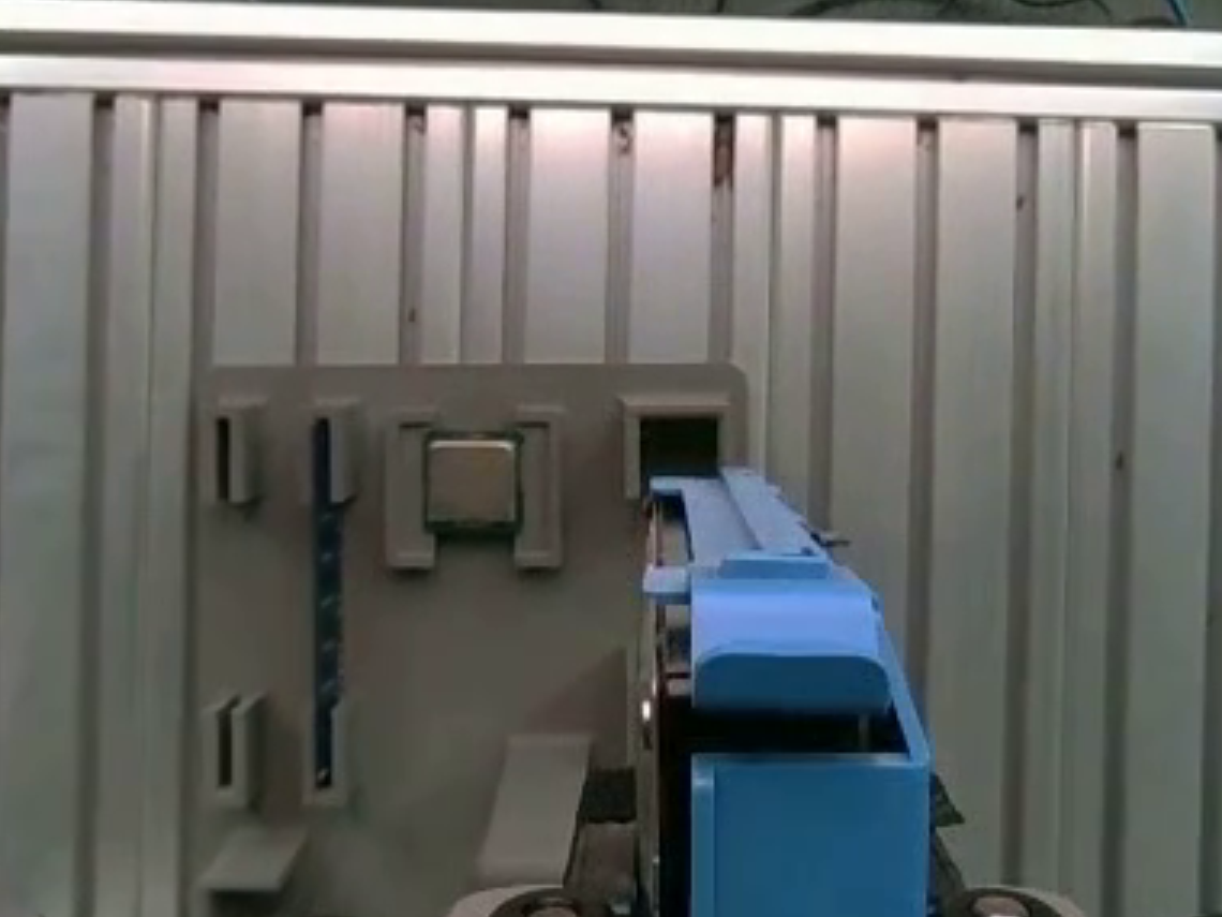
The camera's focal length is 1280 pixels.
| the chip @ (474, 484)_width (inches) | 1.4 |
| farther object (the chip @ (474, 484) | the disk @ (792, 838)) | chip |
